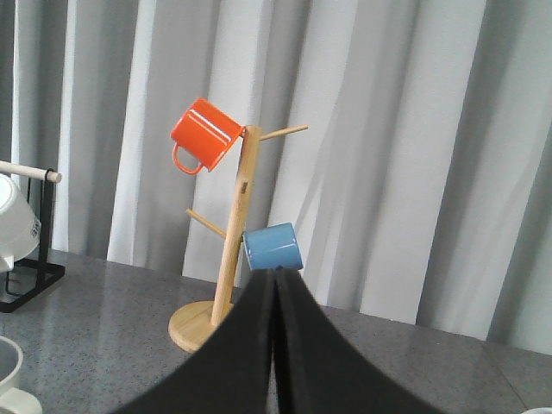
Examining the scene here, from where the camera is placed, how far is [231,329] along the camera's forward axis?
0.081 metres

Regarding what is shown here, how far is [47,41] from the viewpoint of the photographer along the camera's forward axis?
0.701 metres

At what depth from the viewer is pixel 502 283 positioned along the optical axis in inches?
27.49

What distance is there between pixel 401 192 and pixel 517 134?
0.603 feet

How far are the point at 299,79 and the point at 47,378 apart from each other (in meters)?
0.516

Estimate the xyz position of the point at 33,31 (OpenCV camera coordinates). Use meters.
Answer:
(-0.381, -0.263, 0.681)

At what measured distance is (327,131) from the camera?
0.658m

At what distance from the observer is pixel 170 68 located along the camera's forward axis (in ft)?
2.233

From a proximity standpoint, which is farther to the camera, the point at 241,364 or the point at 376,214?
the point at 376,214

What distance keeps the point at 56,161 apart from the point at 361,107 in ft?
1.735

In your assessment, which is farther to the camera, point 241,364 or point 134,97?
point 134,97

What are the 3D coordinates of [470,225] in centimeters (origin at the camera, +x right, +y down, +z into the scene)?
(31.4, 4.6, 68.1)

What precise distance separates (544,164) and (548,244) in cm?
13.0

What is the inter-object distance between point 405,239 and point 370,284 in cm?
9.9

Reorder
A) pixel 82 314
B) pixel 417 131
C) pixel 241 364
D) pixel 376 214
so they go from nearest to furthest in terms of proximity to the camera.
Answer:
pixel 241 364
pixel 82 314
pixel 417 131
pixel 376 214

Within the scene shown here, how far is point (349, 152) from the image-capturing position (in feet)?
2.217

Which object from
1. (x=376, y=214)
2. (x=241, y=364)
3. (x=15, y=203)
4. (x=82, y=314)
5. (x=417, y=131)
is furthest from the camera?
(x=376, y=214)

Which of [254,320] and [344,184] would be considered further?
[344,184]

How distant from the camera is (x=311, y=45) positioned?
65.0 cm

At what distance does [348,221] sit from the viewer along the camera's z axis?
27.91 inches

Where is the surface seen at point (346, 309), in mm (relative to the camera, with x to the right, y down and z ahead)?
(129, 199, 754)

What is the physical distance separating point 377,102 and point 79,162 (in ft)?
1.653

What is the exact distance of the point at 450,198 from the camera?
2.269ft
